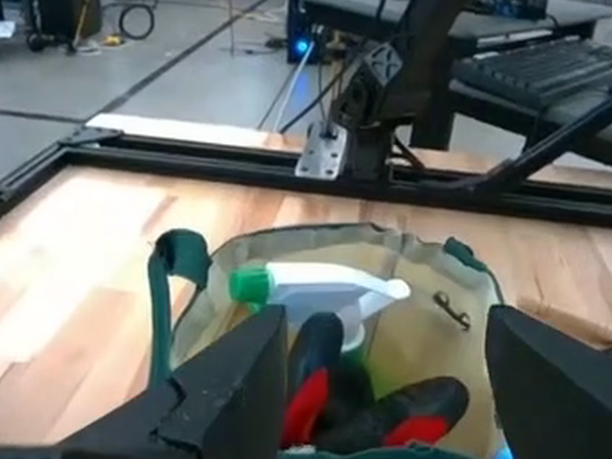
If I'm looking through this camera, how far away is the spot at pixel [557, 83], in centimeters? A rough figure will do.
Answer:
86 centimeters.
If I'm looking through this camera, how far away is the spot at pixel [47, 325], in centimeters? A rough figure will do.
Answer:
46 centimeters.
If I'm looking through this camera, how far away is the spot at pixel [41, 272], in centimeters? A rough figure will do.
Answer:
53 centimeters.
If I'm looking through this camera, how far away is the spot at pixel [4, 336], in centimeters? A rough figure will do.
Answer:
45 centimeters.
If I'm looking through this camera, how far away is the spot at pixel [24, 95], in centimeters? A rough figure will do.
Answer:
344 centimeters.
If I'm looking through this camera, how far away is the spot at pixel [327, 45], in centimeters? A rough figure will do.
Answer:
129 centimeters.
